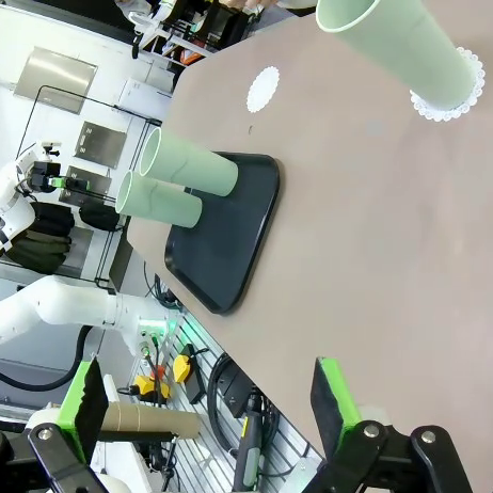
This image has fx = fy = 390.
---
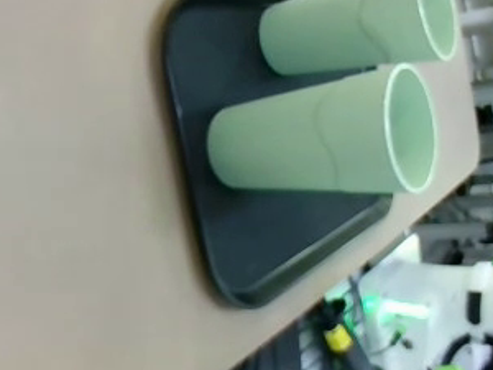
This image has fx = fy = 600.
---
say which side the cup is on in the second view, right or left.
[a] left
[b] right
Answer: [b] right
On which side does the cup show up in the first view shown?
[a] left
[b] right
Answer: [a] left
